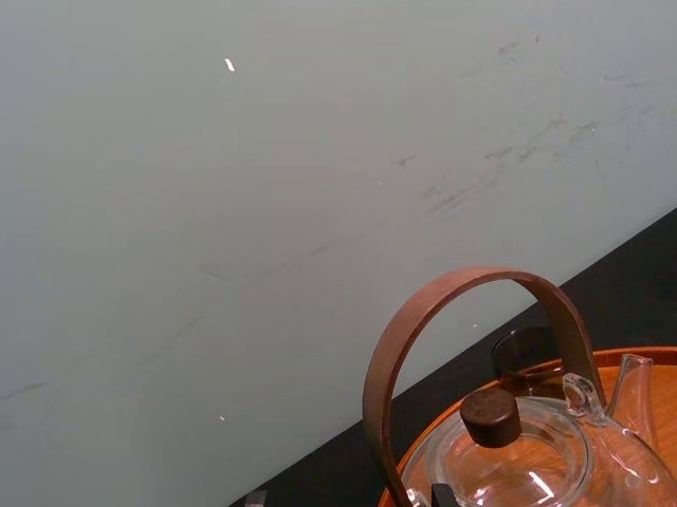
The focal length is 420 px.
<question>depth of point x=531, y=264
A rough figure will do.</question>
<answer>46 centimetres</answer>
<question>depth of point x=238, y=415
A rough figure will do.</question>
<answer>38 centimetres</answer>
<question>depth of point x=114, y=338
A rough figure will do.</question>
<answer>33 centimetres</answer>
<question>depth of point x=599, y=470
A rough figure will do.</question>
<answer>17 centimetres</answer>
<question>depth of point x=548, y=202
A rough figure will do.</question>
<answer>46 centimetres</answer>
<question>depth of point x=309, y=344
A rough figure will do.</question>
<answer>39 centimetres</answer>
